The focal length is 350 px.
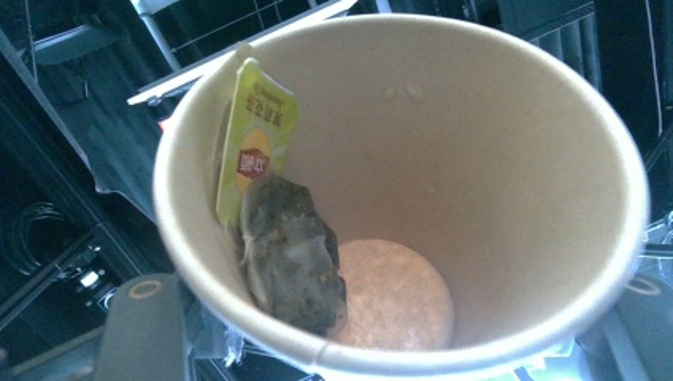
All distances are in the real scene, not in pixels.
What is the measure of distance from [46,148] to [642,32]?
1.958m

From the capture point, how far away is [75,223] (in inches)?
41.39

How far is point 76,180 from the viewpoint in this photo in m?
1.052

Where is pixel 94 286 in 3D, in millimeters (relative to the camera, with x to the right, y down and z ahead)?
(-749, 299, 1062)

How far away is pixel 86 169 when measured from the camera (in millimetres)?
1069

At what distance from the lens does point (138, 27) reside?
1.712m

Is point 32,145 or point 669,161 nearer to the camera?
point 32,145

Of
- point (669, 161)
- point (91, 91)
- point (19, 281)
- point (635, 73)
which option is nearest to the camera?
point (19, 281)

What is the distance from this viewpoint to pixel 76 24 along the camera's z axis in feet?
4.777

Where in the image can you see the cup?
(494, 143)

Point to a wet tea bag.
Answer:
(289, 256)

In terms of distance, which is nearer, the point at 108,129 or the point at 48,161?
the point at 48,161

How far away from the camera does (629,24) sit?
119.7cm

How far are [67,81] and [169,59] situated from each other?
455 millimetres

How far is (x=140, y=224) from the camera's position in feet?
3.797

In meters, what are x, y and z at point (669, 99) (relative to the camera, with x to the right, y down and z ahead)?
(1.224, -0.335, 1.262)

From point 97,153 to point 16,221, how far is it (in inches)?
32.51

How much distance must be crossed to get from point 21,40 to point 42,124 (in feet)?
1.964

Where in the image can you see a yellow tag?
(256, 138)

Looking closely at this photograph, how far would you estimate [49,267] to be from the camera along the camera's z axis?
0.981 metres
